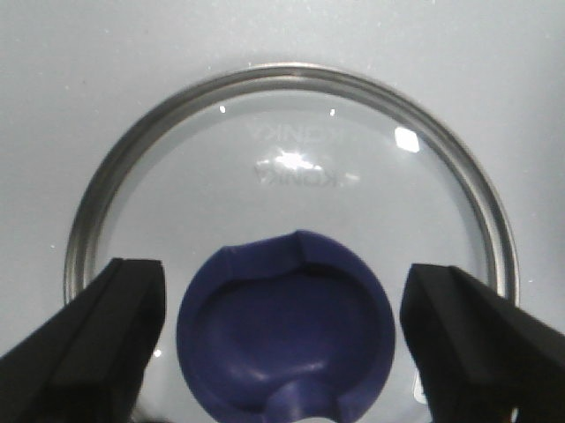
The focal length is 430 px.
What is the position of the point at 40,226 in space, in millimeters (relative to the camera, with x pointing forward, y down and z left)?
(184, 14, 102)

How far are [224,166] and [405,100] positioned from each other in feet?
0.256

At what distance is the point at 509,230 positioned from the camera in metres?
0.173

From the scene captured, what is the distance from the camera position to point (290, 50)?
0.177 m

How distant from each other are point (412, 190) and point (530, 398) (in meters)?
0.112

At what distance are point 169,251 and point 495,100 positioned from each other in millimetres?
147

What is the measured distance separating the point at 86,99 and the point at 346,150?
0.110 metres

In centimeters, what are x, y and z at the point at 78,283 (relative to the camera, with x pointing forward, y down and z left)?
(18.0, 3.8, 8.5)

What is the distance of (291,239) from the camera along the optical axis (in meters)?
0.121

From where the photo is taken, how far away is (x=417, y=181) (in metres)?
0.177

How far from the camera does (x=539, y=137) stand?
6.90 inches

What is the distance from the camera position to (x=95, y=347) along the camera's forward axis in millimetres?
75

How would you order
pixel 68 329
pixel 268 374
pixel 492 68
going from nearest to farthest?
pixel 68 329, pixel 268 374, pixel 492 68

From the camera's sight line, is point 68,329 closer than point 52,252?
Yes

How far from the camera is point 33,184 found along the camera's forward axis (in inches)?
7.23

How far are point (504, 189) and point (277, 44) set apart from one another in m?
0.109

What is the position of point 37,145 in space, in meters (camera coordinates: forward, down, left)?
(0.183, -0.019, 0.103)

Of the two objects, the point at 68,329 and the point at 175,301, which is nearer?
the point at 68,329

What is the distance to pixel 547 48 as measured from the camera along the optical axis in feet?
0.571

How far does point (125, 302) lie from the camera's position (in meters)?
0.087

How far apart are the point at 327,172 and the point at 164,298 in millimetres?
93

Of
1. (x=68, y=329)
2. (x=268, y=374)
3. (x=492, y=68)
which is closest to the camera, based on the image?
(x=68, y=329)

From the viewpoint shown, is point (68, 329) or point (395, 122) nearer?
point (68, 329)
